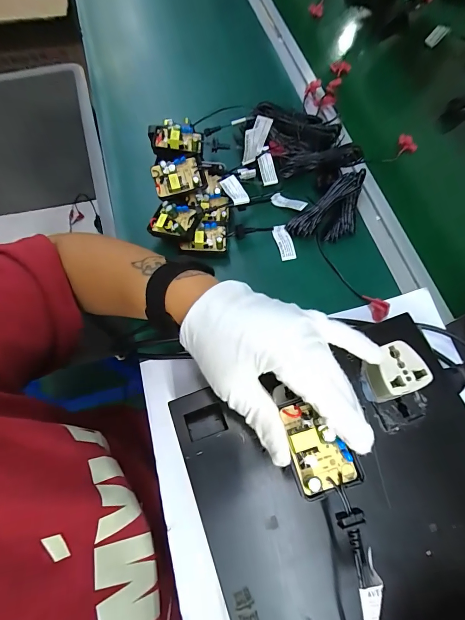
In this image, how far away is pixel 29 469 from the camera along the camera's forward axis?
8.24 inches

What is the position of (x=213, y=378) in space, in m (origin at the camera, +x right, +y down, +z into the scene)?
(-0.013, 0.046, 0.219)

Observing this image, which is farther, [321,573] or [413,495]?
[413,495]

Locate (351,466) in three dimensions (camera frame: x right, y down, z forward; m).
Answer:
(0.073, 0.096, 0.202)

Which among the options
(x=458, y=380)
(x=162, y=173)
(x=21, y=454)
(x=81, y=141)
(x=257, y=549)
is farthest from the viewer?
(x=81, y=141)

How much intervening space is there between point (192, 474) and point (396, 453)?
394 mm

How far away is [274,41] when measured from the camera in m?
0.556

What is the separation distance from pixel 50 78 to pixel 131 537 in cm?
70.2

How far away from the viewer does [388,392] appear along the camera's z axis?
23.9 cm

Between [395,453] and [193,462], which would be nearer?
[193,462]

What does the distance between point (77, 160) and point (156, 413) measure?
75.5 cm

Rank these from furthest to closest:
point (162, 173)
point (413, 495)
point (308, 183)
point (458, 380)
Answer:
point (413, 495) > point (308, 183) > point (162, 173) > point (458, 380)

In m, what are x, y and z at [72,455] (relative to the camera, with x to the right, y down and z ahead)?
(-0.118, 0.107, 0.241)

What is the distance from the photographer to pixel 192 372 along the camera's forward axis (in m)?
0.325

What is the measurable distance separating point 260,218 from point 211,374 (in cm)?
25.2

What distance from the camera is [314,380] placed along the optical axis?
0.190 meters

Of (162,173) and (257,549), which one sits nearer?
(257,549)

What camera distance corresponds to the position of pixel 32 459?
213 mm

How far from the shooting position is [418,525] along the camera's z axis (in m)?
0.459

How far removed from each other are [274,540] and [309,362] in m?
0.139

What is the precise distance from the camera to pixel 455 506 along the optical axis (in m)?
0.454

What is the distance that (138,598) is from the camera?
0.237m

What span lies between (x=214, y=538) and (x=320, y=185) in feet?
1.256
